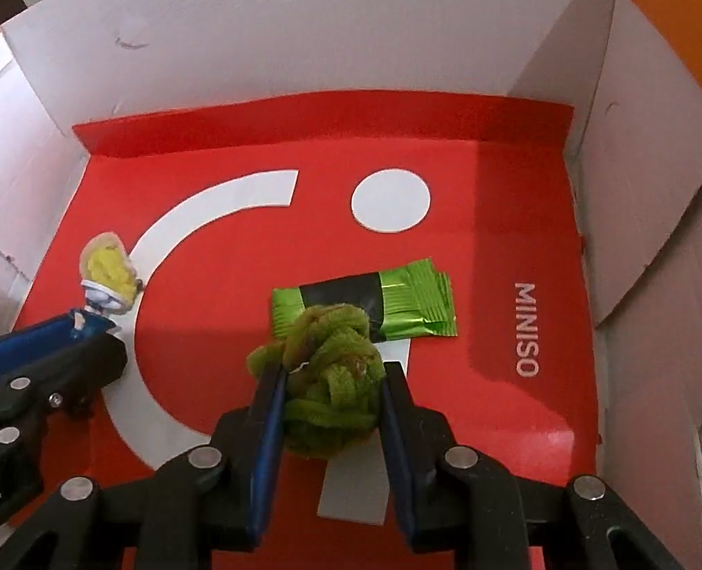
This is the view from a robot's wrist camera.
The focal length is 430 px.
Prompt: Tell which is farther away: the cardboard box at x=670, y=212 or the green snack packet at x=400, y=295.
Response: green snack packet

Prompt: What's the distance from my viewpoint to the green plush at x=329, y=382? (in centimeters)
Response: 10.3

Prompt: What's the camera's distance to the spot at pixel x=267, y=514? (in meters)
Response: 0.073

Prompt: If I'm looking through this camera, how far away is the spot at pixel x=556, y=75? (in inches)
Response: 5.4

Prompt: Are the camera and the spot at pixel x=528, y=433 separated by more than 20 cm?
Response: no

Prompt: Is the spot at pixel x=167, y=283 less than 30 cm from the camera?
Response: yes

